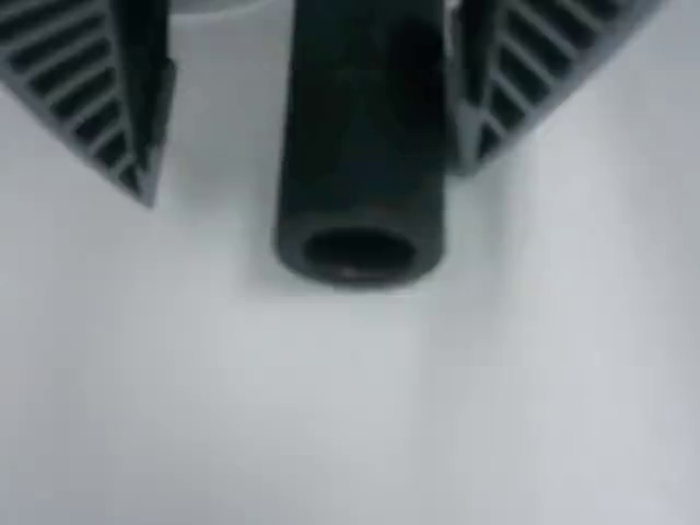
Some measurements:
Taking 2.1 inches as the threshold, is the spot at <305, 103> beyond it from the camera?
yes
